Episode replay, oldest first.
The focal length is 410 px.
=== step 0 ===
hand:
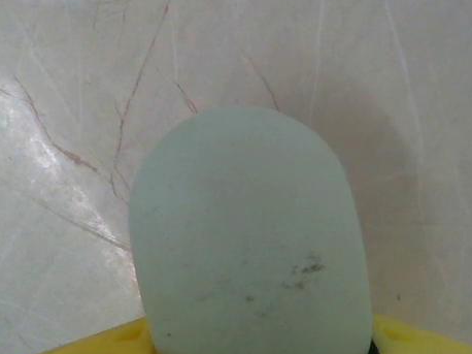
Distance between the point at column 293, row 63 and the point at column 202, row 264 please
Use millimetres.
roughly 48mm
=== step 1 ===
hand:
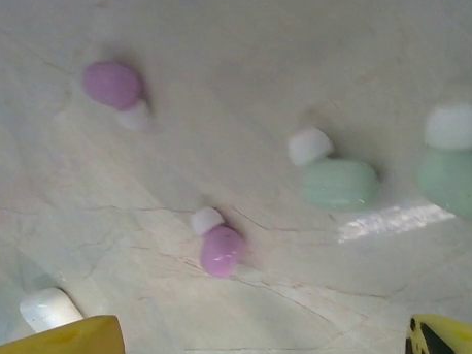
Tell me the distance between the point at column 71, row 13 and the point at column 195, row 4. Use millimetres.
roughly 60mm
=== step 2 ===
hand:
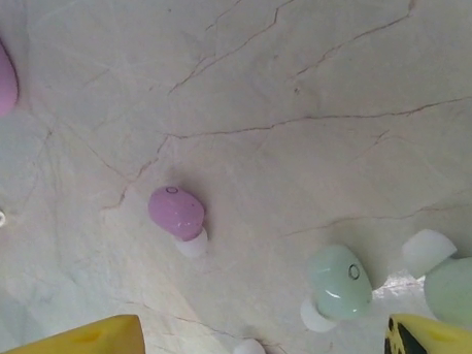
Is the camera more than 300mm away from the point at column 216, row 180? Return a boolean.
false
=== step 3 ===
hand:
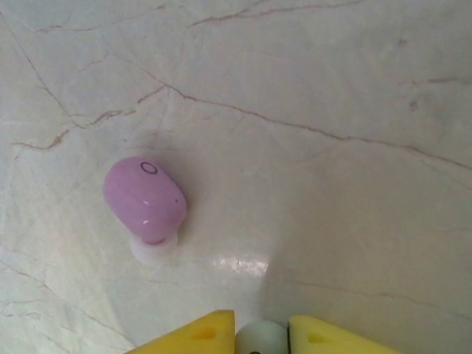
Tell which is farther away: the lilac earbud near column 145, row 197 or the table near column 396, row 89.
the lilac earbud
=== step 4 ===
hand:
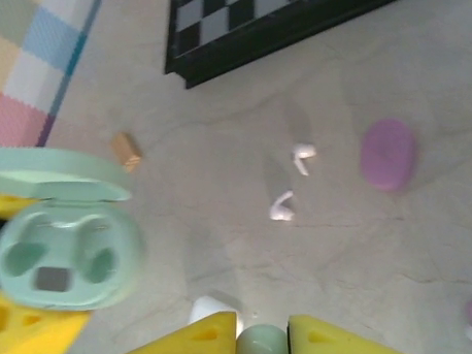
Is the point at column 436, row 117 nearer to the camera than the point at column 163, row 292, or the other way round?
the point at column 436, row 117
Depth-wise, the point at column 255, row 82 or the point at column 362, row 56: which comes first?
the point at column 362, row 56
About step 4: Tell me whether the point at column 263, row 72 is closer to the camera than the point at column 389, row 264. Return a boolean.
false
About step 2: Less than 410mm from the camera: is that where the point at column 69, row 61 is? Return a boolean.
true
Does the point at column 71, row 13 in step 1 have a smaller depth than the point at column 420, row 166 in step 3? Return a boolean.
false
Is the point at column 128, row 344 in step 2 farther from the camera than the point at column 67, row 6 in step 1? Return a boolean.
false
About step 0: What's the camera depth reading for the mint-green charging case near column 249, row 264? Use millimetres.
roughly 71mm
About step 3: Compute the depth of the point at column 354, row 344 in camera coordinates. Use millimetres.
roughly 72mm
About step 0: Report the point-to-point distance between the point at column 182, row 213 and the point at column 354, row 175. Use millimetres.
roughly 41mm
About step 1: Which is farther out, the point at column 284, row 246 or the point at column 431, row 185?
the point at column 284, row 246
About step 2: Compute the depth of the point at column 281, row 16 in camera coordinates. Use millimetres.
roughly 107mm
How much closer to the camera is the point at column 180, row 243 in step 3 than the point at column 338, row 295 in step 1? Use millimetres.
33mm
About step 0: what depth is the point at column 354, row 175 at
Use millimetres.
roughly 91mm
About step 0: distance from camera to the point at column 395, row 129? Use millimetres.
roughly 88mm
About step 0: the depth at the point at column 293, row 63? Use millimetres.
roughly 89mm
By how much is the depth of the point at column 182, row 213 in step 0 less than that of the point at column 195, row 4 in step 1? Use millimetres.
49mm
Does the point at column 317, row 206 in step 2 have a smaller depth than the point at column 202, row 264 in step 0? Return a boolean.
false
